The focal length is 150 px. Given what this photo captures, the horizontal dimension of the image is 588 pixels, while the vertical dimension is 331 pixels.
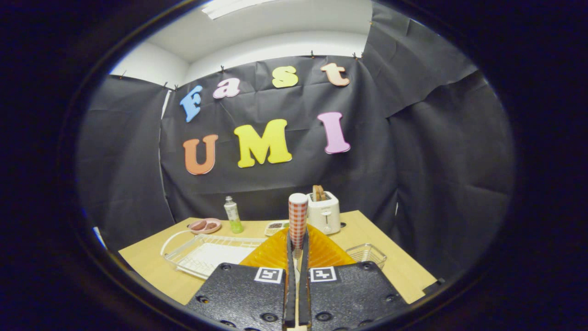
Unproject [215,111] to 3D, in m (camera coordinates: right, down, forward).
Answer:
(-0.600, -0.483, 0.871)

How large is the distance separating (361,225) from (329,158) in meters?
0.494

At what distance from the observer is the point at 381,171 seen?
0.890 metres

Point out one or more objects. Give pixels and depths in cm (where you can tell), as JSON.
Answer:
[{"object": "small clear wire basket", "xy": [367, 253]}, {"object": "orange ribbed plate", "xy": [324, 252]}, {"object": "wooden table", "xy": [151, 271]}, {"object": "tall red-and-white checked cup", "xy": [297, 219], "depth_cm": 10.2}, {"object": "white toaster", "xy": [324, 212], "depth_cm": 54.7}, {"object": "pink dish", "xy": [205, 225], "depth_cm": 66.7}]

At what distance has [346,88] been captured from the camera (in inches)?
35.67

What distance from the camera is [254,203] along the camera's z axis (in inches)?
34.65

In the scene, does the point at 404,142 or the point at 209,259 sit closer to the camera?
the point at 209,259

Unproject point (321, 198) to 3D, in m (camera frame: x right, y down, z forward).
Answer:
(0.100, 0.146, 0.628)

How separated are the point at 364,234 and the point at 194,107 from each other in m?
1.436

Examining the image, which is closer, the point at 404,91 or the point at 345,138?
the point at 404,91

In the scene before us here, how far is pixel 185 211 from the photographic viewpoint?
2.779 ft

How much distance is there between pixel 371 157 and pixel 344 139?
9.16 inches

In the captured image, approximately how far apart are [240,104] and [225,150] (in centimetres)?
38.4

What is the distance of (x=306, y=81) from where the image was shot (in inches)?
35.72

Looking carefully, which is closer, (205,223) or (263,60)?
(205,223)

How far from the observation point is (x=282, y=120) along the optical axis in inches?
35.42

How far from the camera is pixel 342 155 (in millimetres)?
909

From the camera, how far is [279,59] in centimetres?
89.6
